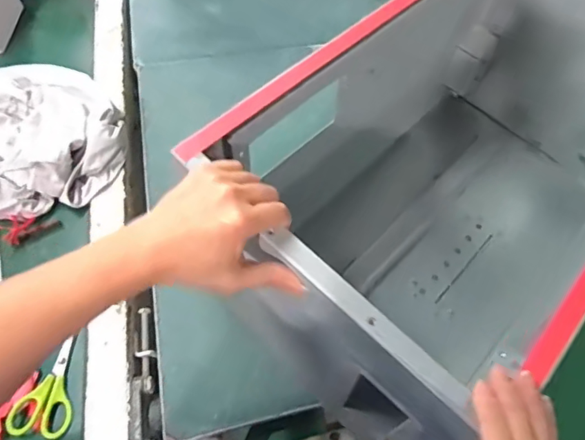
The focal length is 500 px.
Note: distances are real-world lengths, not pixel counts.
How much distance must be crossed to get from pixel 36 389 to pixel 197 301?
0.627 feet

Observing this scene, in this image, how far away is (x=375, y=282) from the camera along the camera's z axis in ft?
2.171

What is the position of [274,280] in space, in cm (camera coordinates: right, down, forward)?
(-1.1, 4.0, 34.6)

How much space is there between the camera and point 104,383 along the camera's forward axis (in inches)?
23.66

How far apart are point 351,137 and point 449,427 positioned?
36.7 centimetres

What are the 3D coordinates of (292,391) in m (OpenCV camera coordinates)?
(0.003, 0.193, 0.582)

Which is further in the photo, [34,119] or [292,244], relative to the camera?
[34,119]

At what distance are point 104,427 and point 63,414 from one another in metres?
0.050

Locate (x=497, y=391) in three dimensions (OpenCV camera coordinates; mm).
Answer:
(122, 101, 291)

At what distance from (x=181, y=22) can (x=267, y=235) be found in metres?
0.707

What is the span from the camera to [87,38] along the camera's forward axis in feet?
2.919

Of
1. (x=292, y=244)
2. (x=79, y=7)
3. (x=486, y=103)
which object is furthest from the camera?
(x=79, y=7)

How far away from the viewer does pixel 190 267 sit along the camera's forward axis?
32.5 centimetres

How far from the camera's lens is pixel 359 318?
326 millimetres

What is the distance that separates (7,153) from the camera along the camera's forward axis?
0.712 metres

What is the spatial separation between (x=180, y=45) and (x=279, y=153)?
19.43 inches

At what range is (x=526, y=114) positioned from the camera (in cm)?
80.0

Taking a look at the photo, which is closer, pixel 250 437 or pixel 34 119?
pixel 34 119

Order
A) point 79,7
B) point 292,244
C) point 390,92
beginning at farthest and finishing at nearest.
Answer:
point 79,7 > point 390,92 > point 292,244

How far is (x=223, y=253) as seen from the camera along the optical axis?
0.326m

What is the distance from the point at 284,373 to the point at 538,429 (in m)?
0.341

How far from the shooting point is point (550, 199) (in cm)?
73.5
